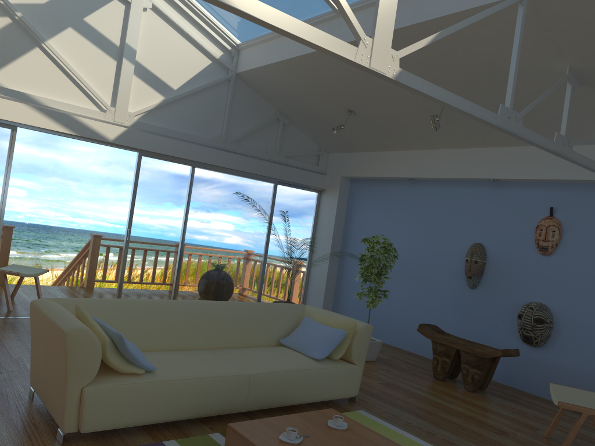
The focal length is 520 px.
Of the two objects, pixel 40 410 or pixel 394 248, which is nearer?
pixel 40 410

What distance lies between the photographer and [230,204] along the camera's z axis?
6903 millimetres

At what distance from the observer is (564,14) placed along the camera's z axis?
3727mm

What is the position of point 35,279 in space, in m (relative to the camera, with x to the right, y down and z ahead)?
(-3.17, 0.68, 6.23)

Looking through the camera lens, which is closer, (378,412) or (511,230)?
(378,412)

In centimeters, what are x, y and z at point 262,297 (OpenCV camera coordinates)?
(-50, 107, 742)

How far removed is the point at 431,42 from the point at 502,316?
3640 mm

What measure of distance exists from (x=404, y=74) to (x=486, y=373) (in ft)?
11.2

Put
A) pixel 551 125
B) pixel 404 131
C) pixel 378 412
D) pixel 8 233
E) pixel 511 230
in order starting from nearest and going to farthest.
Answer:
pixel 378 412 → pixel 551 125 → pixel 511 230 → pixel 404 131 → pixel 8 233

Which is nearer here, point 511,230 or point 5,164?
point 5,164

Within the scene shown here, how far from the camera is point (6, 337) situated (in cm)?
465

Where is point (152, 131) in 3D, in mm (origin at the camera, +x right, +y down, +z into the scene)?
(-1722, -1087, 6119)

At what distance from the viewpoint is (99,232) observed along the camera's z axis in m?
12.1

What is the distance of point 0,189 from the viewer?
5.25 metres

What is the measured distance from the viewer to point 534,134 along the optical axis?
3.91m

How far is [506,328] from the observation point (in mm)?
5595

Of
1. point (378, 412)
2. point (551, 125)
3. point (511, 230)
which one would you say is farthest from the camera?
point (511, 230)

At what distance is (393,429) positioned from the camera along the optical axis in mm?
3684

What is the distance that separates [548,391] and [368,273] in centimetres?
215

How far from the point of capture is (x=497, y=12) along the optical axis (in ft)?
13.0

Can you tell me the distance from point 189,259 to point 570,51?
15.4ft

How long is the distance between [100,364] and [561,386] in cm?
337

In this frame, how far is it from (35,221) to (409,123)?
901 cm
